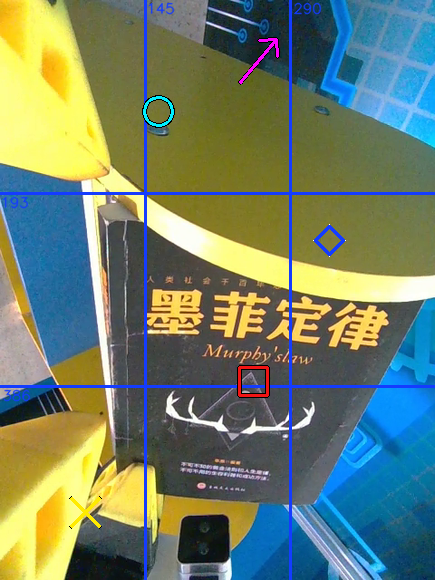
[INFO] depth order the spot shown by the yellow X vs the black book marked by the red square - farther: The spot shown by the yellow X.
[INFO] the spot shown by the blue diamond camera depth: 121 mm.
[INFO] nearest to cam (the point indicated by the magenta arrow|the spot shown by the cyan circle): The spot shown by the cyan circle.
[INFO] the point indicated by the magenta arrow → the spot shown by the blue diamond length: 486 mm.
